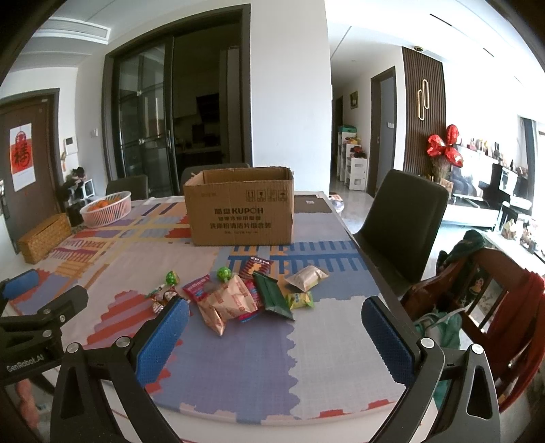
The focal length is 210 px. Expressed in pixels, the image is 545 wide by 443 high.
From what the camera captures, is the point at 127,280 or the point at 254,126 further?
the point at 254,126

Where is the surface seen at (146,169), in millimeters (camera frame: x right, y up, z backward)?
(-1241, 630, -1675)

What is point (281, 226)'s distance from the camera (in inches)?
17.31

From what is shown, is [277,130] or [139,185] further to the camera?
[277,130]

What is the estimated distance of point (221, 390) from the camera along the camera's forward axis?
0.181 metres

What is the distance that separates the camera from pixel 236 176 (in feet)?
1.716

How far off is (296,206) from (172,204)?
1.593 feet

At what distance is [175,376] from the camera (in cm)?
19.0

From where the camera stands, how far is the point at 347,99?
12.394 ft

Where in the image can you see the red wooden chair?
[493,306]

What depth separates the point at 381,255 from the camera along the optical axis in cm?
80.2

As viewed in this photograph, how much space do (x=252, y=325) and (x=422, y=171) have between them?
109.32 inches

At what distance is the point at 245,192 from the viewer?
40.1 cm

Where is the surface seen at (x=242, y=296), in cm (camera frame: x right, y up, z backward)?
(-4.4, -8.1, -26.6)

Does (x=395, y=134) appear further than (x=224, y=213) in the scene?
Yes

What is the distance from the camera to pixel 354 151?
11.349 ft

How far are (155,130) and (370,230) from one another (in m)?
1.870

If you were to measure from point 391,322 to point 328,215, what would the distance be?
555mm
